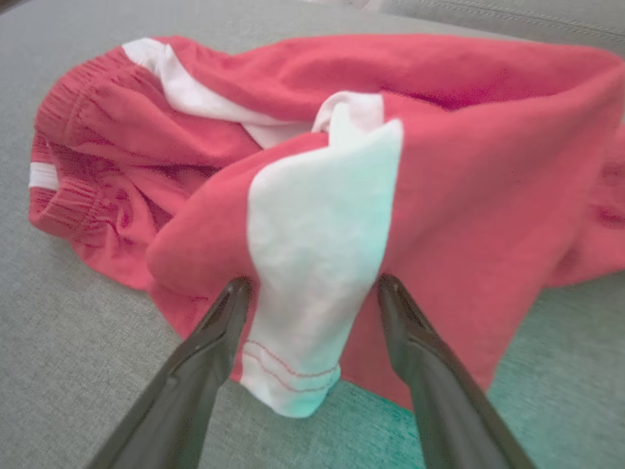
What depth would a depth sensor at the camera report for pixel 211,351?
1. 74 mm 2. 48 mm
1. 74 mm
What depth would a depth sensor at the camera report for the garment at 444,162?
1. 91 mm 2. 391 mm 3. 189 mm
1. 91 mm
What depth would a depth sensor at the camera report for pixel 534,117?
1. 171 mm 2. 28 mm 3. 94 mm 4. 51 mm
3. 94 mm
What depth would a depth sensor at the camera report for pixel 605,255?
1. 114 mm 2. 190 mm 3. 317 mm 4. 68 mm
1. 114 mm
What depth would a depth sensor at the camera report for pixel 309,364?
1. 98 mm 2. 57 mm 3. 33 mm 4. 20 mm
1. 98 mm
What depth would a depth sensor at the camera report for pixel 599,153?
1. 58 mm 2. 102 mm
2. 102 mm
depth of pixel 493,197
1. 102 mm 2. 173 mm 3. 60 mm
1. 102 mm
